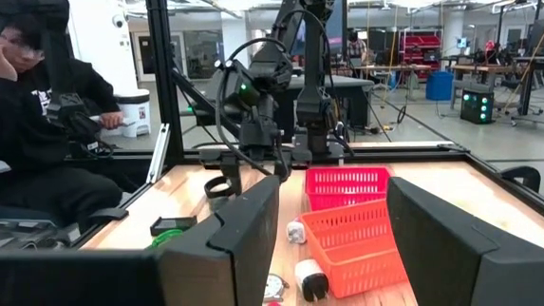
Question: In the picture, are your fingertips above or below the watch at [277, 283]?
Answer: Above

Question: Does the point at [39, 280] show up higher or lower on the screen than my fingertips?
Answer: Lower

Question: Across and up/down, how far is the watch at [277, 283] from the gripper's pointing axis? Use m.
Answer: Left: 0.043 m, down: 0.235 m

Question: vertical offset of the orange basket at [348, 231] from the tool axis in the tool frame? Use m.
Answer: Down: 0.231 m

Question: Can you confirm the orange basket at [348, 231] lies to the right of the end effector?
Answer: Yes

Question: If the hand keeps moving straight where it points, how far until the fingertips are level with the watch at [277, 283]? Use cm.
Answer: 18.5 cm

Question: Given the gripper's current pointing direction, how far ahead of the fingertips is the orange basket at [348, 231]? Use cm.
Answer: 27.6 cm

